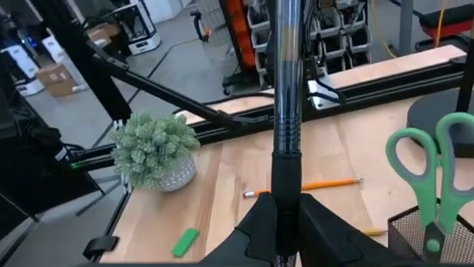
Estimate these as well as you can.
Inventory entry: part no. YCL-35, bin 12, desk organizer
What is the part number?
YCL-35
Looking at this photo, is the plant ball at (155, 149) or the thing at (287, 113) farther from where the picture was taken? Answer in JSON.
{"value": "plant ball"}
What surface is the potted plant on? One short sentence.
It is on a light wooden tabletop.
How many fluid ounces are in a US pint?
16 fluid ounces
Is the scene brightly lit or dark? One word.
Bright
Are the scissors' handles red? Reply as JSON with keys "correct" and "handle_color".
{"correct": false, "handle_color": "green"}
